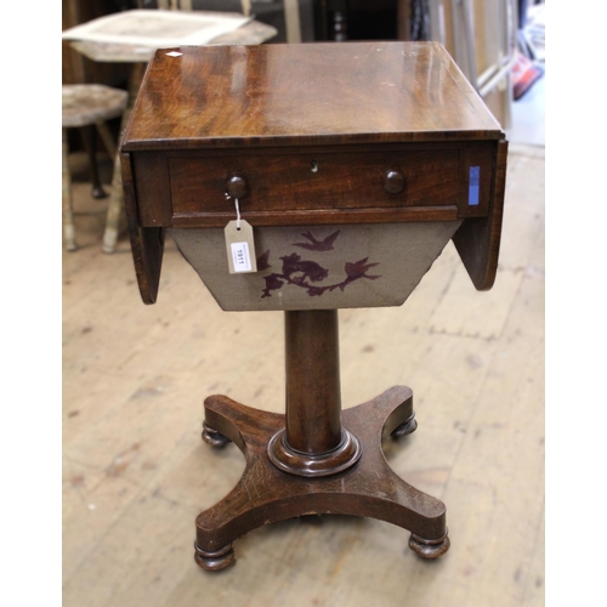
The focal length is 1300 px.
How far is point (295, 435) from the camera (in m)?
2.123
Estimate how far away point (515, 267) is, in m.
3.034
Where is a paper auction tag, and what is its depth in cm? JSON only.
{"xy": [240, 247], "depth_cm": 174.9}
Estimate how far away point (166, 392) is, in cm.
252.6
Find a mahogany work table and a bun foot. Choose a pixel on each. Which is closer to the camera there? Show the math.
Mahogany work table: pixel (313, 243), depth ≈ 179.8 cm
Bun foot: pixel (429, 546), depth ≈ 205.1 cm
Comparison: 179.8 < 205.1
Answer: mahogany work table
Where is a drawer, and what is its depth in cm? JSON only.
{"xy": [315, 186], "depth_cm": 172.7}
